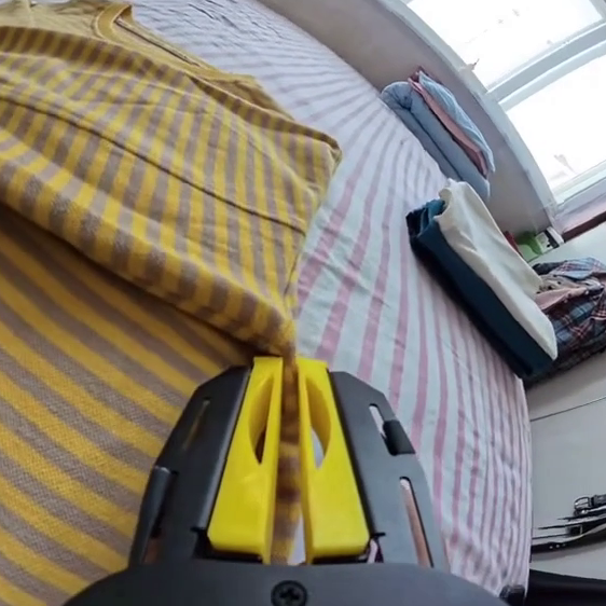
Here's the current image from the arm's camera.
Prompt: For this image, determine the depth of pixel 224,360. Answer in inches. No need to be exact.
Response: 7 in.

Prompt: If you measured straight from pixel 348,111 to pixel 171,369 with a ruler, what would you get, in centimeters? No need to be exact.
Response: 80 cm.

